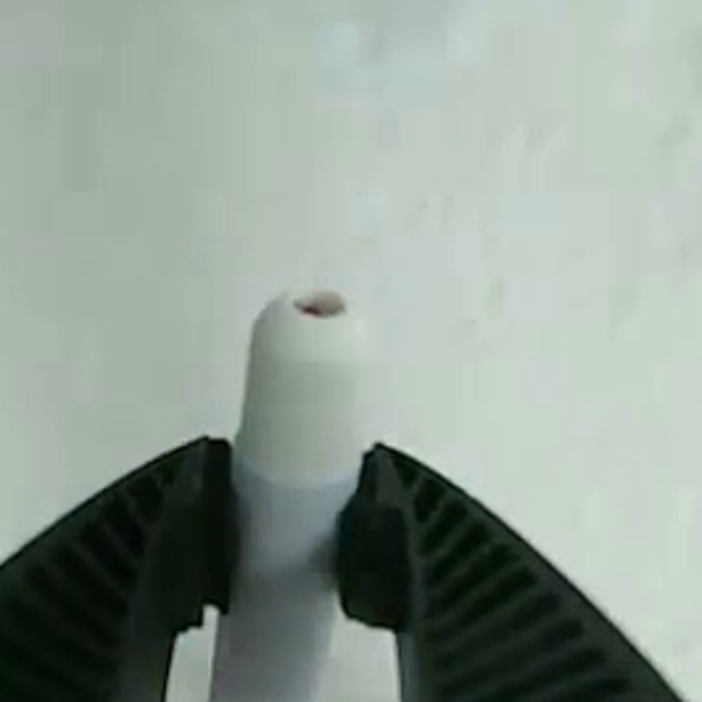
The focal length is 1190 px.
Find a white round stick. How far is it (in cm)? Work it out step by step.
Location: (304, 436)
Endpoints: (225, 617), (330, 632)
Size in the image = √((330 - 225)² + (632 - 617)²) = 106 px
Real size ≈ 1.2 cm
Depth = focal length · real size / size in the image = 1190 · 1.2 / 106 = 13.5 cm
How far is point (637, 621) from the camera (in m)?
0.288
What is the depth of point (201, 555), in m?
0.127
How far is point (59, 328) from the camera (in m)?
0.307
